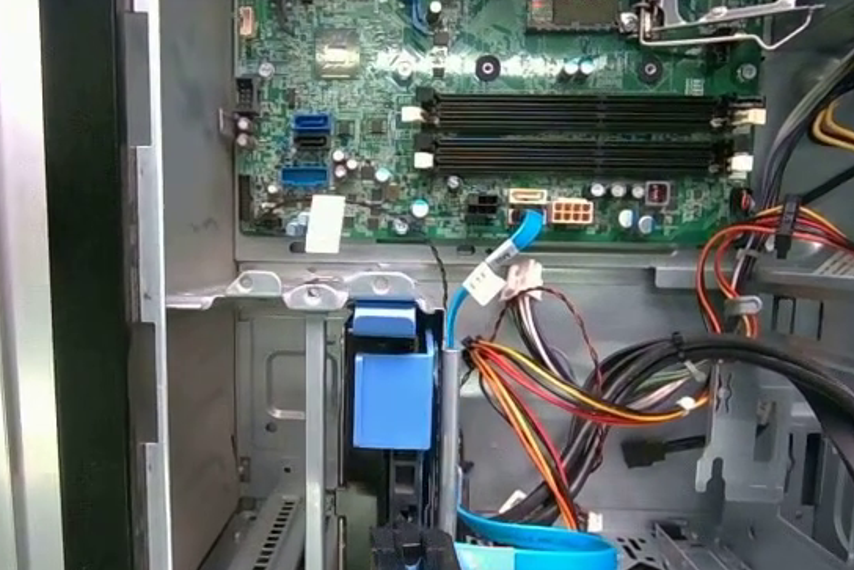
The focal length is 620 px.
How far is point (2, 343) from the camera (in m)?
0.338
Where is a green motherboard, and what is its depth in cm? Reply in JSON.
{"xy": [360, 25], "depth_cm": 29.2}
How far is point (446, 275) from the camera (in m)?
0.312
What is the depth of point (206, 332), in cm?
27.6
